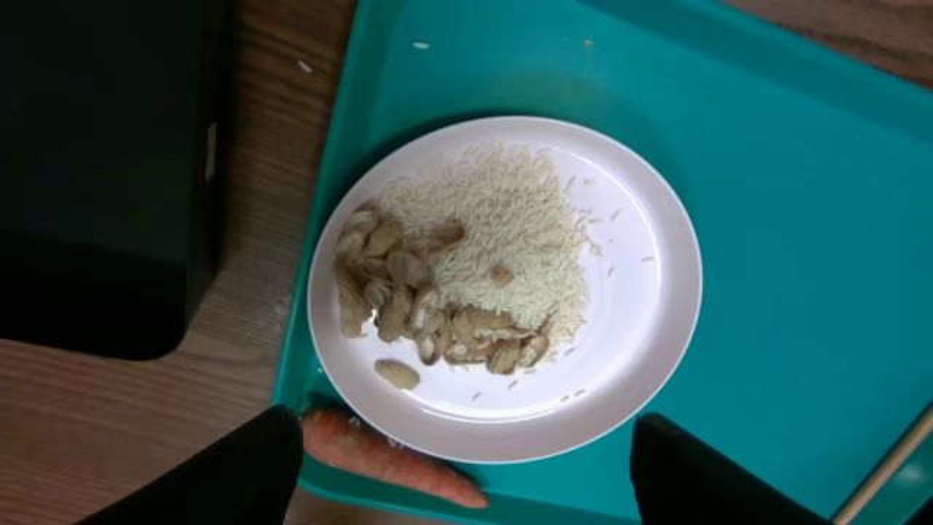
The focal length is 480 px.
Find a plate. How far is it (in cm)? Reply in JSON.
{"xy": [532, 417], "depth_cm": 27.1}
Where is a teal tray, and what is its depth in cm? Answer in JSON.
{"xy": [782, 133], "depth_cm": 21.7}
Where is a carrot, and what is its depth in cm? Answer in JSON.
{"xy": [344, 444], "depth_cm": 25.8}
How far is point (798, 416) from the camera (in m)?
0.288
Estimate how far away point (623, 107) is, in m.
0.209
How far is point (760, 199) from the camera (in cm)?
23.0
